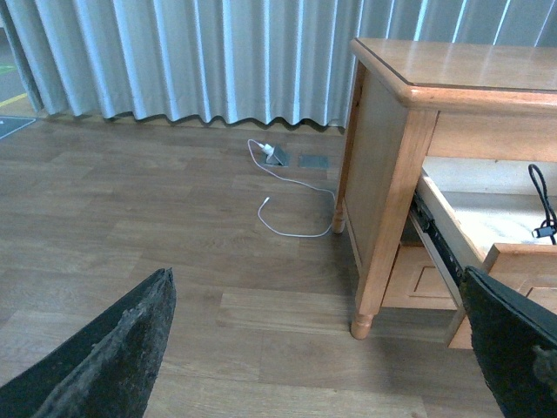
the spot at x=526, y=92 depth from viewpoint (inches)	16.0
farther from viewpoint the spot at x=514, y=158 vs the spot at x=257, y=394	spot at x=257, y=394
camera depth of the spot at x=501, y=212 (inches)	21.8
